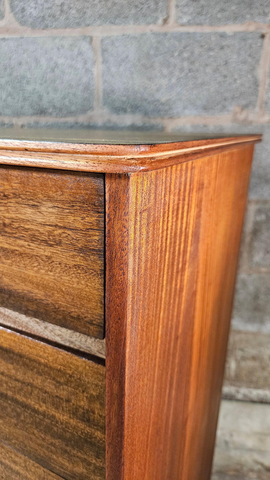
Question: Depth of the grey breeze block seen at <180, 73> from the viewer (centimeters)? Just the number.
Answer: 131.2

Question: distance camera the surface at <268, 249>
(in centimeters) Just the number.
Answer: 142.3

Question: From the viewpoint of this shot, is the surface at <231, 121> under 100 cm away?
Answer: nope

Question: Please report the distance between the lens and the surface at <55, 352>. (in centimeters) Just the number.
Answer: 78.9

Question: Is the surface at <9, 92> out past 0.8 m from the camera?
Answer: yep

